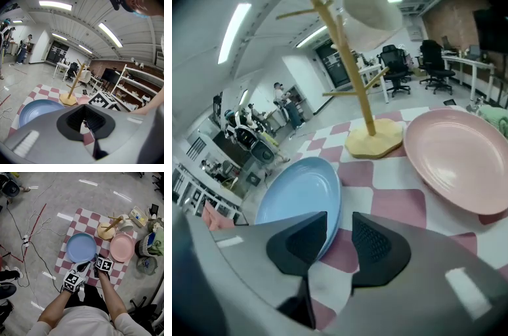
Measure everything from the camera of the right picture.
Pixel (322,99) lies at a distance from the blue plate at (296,196) of about 180.9 in.
Pixel (299,101) is more remote from the camera than the checked cloth at (393,202) by 113.5 in.
The segment joining the checked cloth at (393,202) and pixel (408,183) has a length of 1.7 in.
The nearer to the camera, of pixel (332,208) and the blue plate at (296,196), is pixel (332,208).
From the viewpoint of this photo, pixel (408,183) is 5.8 in away.
From the lens, pixel (262,207) is about 8.8 in away.
The depth at pixel (322,99) is 144.4 in.
Measured in 3D, the distance from pixel (332,208) to pixel (299,101) is 159.4 in.
